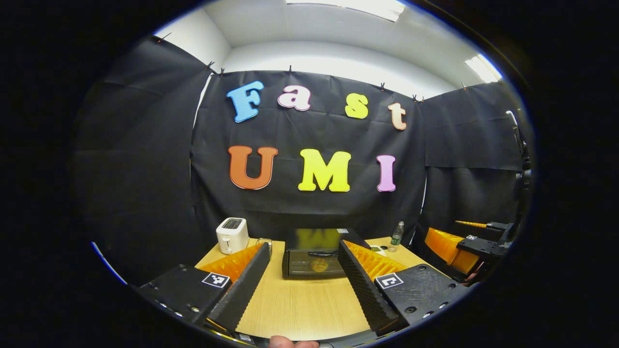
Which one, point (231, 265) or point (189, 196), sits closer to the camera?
point (231, 265)

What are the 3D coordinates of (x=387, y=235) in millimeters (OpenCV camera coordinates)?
(568, 482, 953)

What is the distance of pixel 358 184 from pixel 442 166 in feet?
2.199

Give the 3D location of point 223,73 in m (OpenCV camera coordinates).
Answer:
(-0.655, -0.901, 0.776)

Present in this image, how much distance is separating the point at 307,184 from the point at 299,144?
27.7 centimetres

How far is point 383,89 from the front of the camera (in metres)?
0.945

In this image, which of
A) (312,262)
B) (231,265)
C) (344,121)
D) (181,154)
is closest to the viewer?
(231,265)

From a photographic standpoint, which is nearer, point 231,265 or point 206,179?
point 231,265

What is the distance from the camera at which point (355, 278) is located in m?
0.087

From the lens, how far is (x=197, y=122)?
742mm

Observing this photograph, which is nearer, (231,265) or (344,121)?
(231,265)

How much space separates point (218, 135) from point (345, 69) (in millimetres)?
1107

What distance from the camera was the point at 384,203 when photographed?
948 millimetres

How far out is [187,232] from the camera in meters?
0.678

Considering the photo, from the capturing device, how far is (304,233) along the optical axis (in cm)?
59.8

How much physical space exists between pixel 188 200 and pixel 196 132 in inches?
19.02

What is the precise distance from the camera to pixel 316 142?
3.046 feet

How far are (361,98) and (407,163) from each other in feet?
2.081

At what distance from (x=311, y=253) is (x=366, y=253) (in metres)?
0.402

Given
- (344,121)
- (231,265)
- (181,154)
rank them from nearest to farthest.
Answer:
(231,265) < (181,154) < (344,121)

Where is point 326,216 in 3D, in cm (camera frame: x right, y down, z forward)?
(10.3, 27.3, 91.4)

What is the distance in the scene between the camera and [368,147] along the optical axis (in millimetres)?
951

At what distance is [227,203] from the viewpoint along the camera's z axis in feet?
2.756
